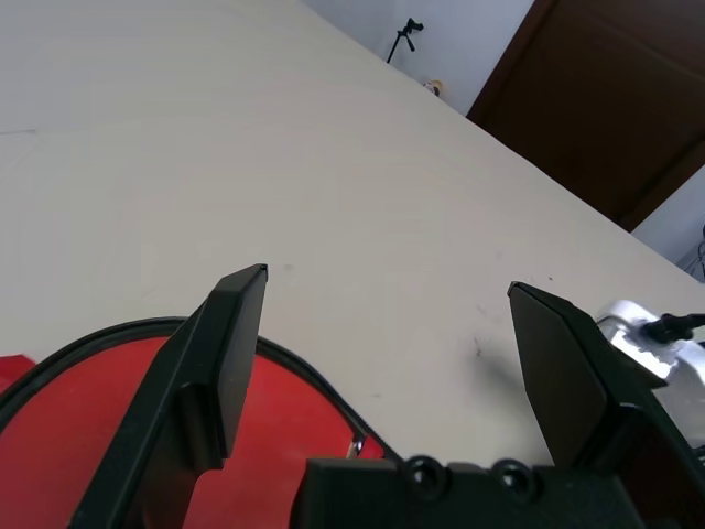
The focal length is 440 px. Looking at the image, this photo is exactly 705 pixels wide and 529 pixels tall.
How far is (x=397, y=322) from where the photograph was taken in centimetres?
33.1

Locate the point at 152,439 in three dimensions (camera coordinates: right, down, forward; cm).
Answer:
(-3.1, 2.7, 6.7)

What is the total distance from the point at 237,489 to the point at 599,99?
1409 mm

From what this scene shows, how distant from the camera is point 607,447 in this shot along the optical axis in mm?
82

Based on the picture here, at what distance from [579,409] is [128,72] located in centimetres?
47.4

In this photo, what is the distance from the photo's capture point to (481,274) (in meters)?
0.411

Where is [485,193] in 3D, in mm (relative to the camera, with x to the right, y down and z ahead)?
(161, -89, 525)

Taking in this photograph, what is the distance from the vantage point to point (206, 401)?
7.9 centimetres

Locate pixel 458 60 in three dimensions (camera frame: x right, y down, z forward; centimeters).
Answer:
(36.9, -71.3, 149.3)

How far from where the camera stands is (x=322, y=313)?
1.011 ft

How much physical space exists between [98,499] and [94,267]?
237 millimetres

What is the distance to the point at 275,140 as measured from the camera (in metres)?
0.430

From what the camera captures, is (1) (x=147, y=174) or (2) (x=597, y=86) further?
(2) (x=597, y=86)

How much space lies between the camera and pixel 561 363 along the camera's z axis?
0.097 meters

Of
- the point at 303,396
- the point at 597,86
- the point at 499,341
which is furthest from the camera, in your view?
the point at 597,86

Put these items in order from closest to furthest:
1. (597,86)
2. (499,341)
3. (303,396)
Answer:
(303,396)
(499,341)
(597,86)

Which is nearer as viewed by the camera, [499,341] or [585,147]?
[499,341]

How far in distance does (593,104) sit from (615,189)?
257 mm

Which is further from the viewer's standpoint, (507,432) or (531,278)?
(531,278)

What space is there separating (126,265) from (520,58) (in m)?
1.421

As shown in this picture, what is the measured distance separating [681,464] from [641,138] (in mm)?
1414

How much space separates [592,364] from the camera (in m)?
0.087

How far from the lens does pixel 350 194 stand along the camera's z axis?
415 mm
